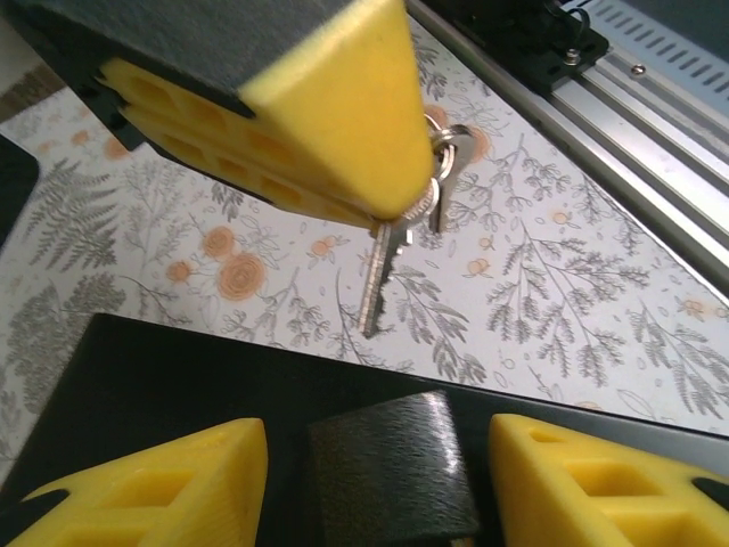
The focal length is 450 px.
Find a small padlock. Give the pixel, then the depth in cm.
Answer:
(393, 472), 8.2 cm

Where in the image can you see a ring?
(444,160)

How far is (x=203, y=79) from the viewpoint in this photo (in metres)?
0.07

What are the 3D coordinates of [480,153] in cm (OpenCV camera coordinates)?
(8.7, -9.4, 34.5)

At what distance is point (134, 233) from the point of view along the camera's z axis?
15.12 inches

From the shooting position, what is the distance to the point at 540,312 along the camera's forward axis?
11.20 inches

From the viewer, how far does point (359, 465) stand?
83mm

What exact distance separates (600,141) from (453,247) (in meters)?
0.14

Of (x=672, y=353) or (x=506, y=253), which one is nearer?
(x=672, y=353)

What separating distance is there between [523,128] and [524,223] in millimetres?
87

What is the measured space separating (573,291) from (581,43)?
21.6 cm

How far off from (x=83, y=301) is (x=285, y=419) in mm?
337

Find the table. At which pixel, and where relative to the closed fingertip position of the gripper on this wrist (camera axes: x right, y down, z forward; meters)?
[547, 296], offset (0.114, -0.020, 0.194)

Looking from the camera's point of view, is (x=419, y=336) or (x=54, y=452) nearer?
(x=54, y=452)

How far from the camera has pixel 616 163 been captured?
1.049 feet

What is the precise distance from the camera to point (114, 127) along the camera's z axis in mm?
125

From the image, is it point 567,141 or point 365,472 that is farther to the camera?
point 567,141

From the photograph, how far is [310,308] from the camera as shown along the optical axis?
12.57 inches

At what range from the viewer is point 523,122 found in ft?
1.15

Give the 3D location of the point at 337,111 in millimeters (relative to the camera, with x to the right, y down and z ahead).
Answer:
(-5, -28, 75)
